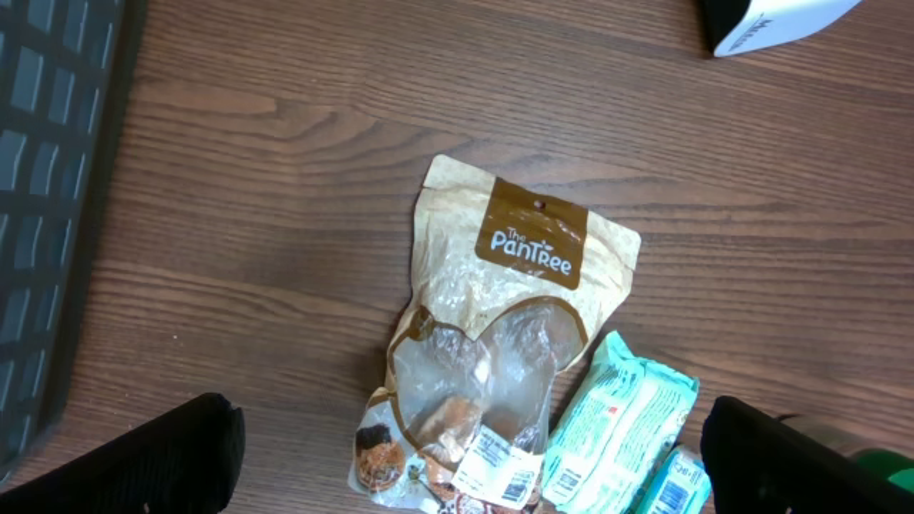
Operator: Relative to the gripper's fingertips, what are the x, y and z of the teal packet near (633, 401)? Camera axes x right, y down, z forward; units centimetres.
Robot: 11.4, 6.0, 20.5
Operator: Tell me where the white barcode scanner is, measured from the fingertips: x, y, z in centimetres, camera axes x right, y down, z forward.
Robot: 18.5, -18.1, 19.5
